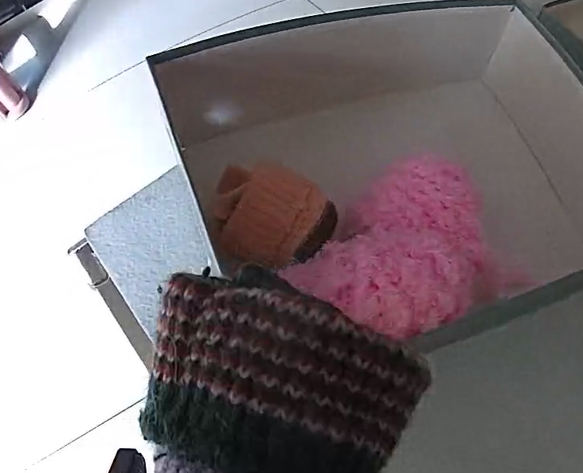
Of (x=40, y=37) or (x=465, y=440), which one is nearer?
(x=465, y=440)

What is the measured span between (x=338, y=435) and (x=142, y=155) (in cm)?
101.6

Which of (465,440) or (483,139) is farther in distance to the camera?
(483,139)

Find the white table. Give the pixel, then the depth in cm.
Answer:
[510, 434], 27.9 cm

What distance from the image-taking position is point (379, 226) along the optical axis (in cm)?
25.8

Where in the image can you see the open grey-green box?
[532, 300]

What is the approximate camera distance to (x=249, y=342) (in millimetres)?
79

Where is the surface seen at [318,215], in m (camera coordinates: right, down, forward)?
(0.016, -0.012, 0.277)

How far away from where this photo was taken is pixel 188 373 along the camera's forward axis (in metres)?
0.080

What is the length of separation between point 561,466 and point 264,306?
0.985 feet

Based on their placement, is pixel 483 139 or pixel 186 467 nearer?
pixel 186 467

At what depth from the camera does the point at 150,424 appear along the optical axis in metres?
0.080

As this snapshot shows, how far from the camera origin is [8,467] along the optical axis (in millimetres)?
728

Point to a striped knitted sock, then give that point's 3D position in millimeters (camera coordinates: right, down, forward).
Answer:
(271, 451), at (-3, 34, 72)

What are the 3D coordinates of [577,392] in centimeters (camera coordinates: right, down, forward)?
(20.6, 9.6, 29.2)

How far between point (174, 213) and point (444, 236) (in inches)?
7.06

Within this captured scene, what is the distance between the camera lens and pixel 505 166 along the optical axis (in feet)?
1.193

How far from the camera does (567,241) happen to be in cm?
34.0

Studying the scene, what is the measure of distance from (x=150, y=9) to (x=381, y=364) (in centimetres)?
139.6

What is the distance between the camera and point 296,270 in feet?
0.816
